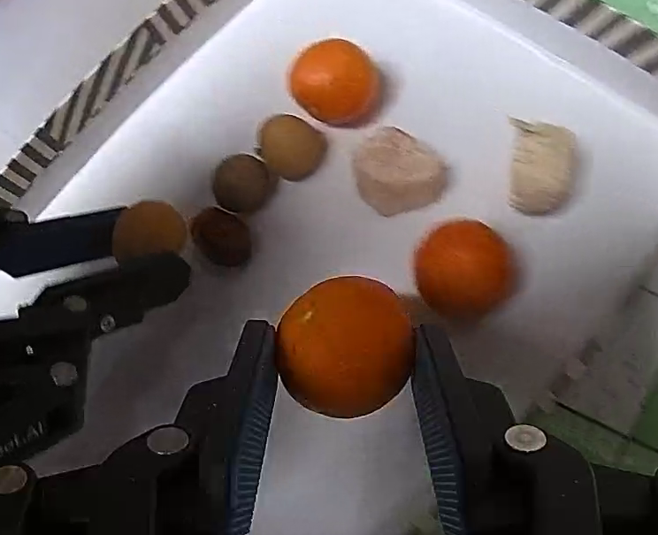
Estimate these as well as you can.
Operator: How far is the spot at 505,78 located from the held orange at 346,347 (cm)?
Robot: 14.1 cm
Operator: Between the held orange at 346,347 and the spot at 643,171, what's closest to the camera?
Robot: the held orange at 346,347
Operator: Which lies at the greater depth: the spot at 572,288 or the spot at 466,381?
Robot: the spot at 572,288
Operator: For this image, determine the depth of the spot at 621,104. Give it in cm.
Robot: 17.8 cm
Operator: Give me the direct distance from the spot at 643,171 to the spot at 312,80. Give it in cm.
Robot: 12.7 cm
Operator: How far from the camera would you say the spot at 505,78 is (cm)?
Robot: 19.8 cm
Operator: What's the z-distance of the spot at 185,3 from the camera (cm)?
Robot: 22.7 cm
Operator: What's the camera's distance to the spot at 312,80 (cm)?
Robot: 19.3 cm
